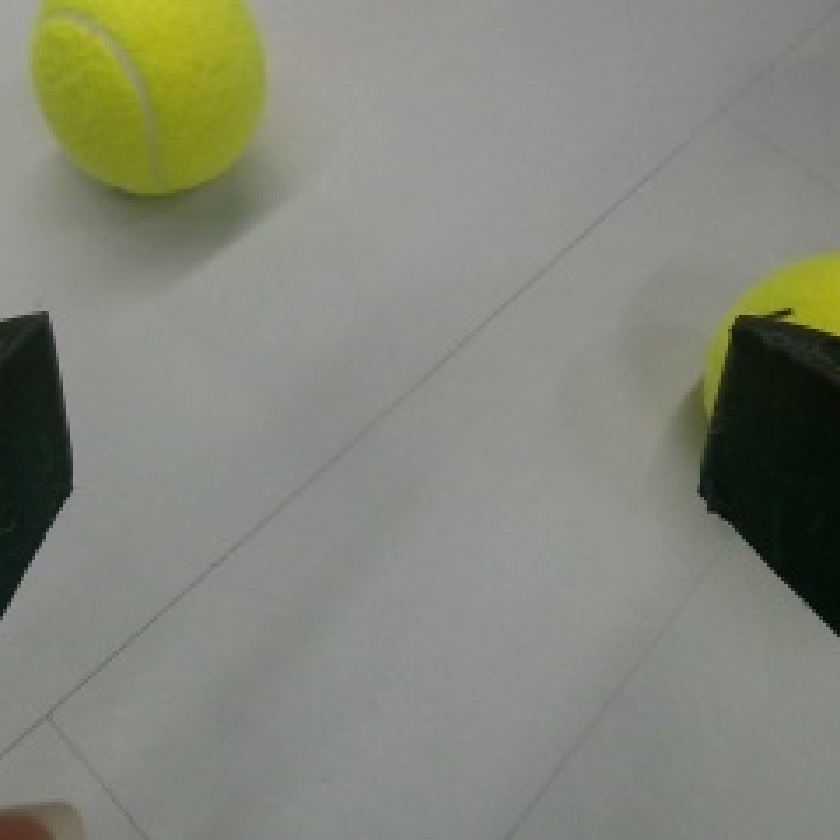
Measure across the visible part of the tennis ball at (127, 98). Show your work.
Real span ≈ 5.9 cm
Edges: (40, 98), (260, 98)
Span in the image = 260 - 40 = 220 px
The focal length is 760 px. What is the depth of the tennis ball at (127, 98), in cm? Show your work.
Depth = focal length * real span / span in the image = 760 * 5.9 / 220 = 20.4 cm
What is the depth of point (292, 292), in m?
0.230
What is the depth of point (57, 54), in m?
0.194
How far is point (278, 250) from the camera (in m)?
0.235
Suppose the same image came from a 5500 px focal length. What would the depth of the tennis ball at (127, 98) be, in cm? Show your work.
Depth = focal length * real span / span in the image = 5500 * 5.9 / 220 = 147.5 cm
